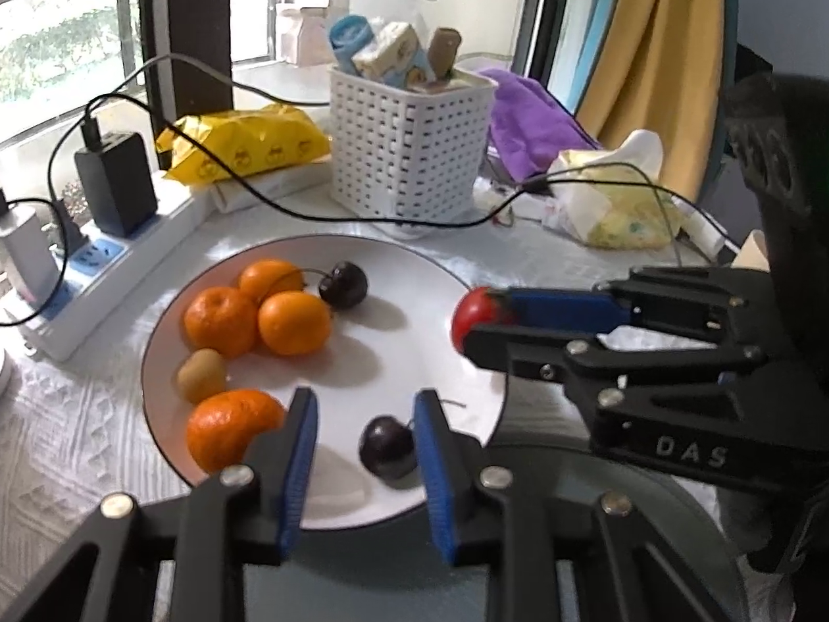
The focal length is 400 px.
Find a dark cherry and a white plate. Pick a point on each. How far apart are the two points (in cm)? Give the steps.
Dark cherry: at (343, 284), depth ≈ 22.4 cm
White plate: at (431, 284), depth ≈ 23.3 cm
Difference across the image ≈ 5.1 cm
Depth difference = 23.3 - 22.4 = 0.9 cm
Total distance = √(difference across the image² + depth difference²) = √(5.1² + 0.9²) = 5.2 cm
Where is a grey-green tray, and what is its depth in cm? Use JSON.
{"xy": [397, 613], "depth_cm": 12.7}
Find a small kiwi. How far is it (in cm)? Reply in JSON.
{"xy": [200, 372], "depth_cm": 17.5}
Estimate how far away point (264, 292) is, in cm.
21.3
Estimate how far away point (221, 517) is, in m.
0.066
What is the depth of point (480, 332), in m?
0.146
